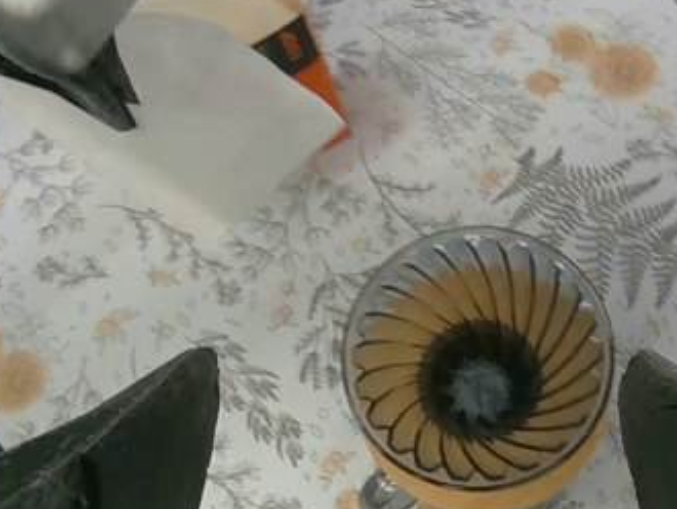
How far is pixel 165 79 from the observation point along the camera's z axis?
35.1cm

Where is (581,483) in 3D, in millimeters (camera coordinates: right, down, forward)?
(138, 130, 441)

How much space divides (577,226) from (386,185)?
12.9 cm

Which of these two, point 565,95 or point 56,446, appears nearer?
point 56,446

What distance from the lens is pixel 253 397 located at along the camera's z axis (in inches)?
19.78

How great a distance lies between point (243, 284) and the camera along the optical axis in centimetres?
53.3

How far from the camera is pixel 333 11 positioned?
1.978 feet

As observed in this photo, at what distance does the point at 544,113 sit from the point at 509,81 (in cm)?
3.6

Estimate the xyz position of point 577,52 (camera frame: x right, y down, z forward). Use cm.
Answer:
(16.7, -14.1, 54.8)

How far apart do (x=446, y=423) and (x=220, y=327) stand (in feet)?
0.699

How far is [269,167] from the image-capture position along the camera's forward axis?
1.248ft

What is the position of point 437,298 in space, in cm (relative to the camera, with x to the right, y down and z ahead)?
(4.8, 2.1, 38.4)

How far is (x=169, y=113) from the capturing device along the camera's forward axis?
14.00 inches

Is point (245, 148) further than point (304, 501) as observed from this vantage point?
No

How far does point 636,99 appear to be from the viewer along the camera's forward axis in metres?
0.525

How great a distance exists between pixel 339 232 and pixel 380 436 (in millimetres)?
232

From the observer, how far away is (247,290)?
1.742 feet

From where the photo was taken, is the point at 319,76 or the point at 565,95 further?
the point at 565,95

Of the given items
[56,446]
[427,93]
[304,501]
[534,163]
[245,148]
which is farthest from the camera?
[427,93]

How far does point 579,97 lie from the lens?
1.755 feet

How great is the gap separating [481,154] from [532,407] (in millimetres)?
227

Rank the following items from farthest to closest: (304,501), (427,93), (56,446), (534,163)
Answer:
1. (427,93)
2. (534,163)
3. (304,501)
4. (56,446)

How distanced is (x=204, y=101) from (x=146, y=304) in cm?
21.7
